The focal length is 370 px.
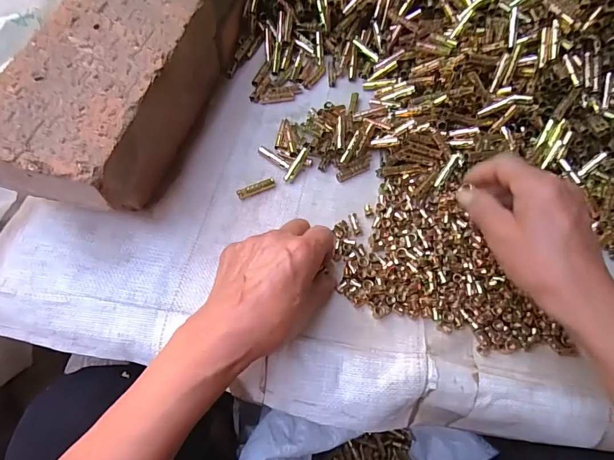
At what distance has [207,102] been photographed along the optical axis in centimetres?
42.9

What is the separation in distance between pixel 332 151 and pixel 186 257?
18.3 centimetres

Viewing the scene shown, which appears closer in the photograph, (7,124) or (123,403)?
(123,403)

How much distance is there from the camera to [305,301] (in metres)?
0.27

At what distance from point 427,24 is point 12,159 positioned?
0.45 metres

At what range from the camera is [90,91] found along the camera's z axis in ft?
0.96

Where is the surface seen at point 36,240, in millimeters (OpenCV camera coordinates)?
(-244, 10, 338)

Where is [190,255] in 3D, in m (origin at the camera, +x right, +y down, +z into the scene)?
(-0.105, 0.023, 0.339)

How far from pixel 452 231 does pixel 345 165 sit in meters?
0.13

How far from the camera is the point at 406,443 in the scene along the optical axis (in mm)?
582

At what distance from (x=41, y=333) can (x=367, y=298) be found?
0.28 metres

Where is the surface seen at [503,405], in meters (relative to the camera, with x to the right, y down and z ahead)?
(0.157, 0.141, 0.300)

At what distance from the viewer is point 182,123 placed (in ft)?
1.27

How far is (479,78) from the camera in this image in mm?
398

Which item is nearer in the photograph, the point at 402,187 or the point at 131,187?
the point at 131,187

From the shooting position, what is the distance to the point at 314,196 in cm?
38.4

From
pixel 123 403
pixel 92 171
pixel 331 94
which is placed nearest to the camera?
pixel 123 403

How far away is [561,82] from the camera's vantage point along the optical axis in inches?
15.09

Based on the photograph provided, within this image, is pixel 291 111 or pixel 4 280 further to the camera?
pixel 291 111

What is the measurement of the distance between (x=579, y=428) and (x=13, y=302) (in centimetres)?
47.4

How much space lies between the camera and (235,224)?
36.1cm

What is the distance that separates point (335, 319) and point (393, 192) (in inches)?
5.75

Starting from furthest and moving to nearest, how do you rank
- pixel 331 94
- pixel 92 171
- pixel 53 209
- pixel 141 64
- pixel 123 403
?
pixel 331 94
pixel 53 209
pixel 141 64
pixel 92 171
pixel 123 403
